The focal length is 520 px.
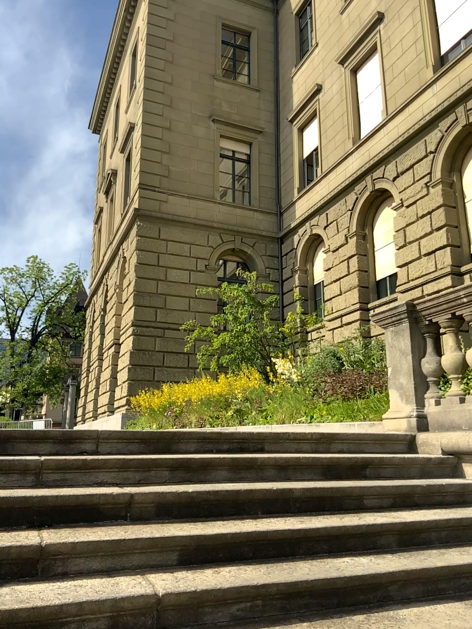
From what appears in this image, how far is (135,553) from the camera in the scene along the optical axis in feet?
7.19

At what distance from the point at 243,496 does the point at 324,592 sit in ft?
2.31

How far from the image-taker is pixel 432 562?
7.81 feet

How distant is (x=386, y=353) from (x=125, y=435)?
255 cm

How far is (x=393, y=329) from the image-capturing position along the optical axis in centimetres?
462

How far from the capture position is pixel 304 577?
2.17m

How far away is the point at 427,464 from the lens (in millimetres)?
3605

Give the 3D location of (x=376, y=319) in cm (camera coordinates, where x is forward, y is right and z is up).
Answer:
(482, 130, -11)

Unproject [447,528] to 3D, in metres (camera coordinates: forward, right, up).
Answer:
(2.83, 1.15, -1.19)

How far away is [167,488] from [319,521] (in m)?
0.80

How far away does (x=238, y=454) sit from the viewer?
323 centimetres

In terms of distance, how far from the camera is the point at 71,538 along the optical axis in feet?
7.18

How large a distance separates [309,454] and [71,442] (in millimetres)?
1500

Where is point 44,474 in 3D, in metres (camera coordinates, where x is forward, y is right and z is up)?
(2.68, -0.98, -0.85)

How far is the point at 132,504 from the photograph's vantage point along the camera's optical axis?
2.55 meters

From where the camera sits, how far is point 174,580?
206cm
